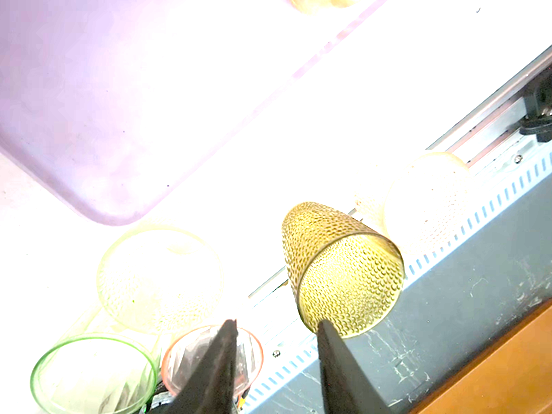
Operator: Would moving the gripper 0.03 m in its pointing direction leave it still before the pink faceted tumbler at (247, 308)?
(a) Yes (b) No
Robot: a
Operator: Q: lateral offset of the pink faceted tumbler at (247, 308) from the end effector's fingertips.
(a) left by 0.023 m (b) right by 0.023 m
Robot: a
